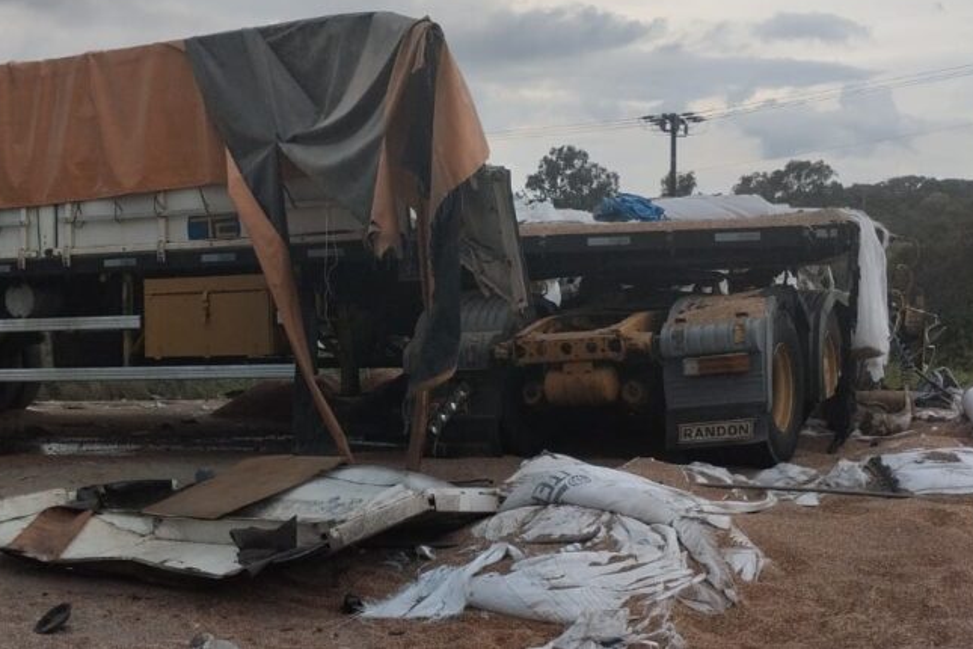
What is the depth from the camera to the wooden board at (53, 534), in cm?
727.0
